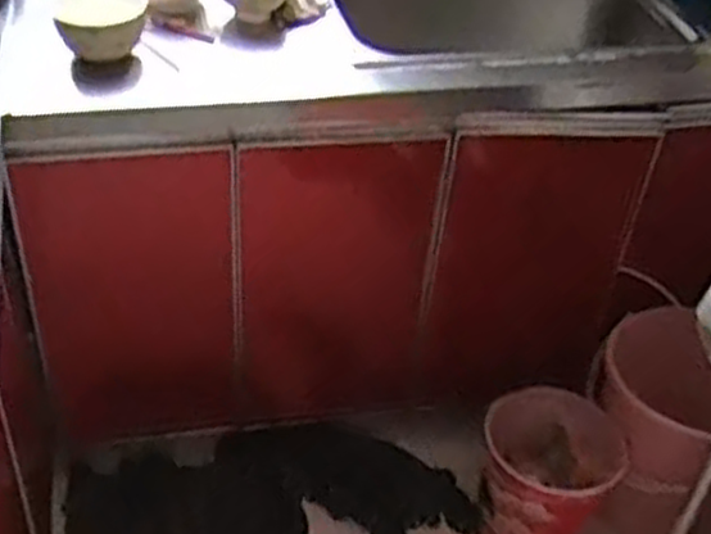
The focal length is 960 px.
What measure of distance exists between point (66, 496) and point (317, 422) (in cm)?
50.1

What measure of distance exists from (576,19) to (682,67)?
0.20m

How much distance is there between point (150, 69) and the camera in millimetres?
1422

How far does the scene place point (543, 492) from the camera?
154.1cm

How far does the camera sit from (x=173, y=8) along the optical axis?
1581 mm

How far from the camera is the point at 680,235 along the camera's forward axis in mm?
1773

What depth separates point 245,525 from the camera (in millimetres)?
1708

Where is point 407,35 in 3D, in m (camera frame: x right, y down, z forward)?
(0.094, -0.427, 1.918)

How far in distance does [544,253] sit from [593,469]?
45.8 cm

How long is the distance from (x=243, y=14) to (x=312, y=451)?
79.3 cm

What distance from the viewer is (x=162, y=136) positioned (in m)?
1.40

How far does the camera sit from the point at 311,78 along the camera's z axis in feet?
4.74

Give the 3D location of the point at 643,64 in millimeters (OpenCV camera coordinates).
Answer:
(452, -309, 1613)

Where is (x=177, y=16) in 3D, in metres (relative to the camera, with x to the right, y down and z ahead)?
(-0.275, -0.376, 1.536)

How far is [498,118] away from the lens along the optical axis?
1.52m

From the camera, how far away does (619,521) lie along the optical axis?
5.773 ft
